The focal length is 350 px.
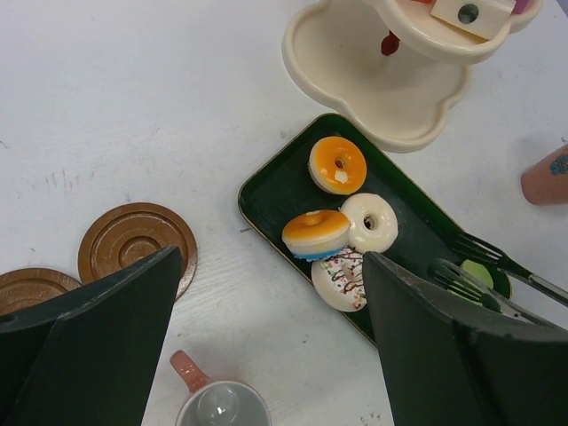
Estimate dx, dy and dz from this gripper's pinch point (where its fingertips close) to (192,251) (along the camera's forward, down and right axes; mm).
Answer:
(200, 17, -85)

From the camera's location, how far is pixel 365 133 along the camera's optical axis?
440 millimetres

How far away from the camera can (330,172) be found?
1.242 feet

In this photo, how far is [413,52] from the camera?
499 mm

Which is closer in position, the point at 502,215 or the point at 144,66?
the point at 144,66

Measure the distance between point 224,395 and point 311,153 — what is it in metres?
0.258

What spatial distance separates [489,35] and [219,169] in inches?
11.79

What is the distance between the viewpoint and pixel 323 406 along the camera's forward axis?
0.346 meters

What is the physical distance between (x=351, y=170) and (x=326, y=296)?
14.4cm

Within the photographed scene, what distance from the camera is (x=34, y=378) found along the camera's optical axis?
0.063 meters

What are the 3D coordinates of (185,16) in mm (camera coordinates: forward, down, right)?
(433, -251, -122)

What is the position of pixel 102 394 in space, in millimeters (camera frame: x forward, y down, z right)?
(87, 45, -45)

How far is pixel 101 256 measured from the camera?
32.6 centimetres

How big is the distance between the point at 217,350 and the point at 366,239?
7.37 inches

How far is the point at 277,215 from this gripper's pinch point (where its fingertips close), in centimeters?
23.9

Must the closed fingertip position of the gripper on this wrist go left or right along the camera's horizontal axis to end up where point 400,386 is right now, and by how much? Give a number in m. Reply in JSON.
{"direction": "right", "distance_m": 0.040}

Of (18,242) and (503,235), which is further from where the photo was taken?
(503,235)

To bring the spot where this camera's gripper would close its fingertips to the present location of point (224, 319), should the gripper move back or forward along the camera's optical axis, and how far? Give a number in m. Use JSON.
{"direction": "forward", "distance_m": 0.197}

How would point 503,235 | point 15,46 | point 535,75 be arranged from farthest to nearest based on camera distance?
1. point 535,75
2. point 503,235
3. point 15,46

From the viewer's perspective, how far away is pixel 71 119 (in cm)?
36.3

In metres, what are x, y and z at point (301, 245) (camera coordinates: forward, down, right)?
(0.333, 0.027, 0.018)

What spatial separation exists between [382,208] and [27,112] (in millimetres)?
386

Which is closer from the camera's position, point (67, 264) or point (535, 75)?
point (67, 264)

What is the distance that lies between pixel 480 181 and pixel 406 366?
17.98 inches

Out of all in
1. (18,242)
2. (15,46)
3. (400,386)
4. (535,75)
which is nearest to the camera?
(400,386)

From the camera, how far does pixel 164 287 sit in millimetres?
131

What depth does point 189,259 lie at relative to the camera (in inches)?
13.66
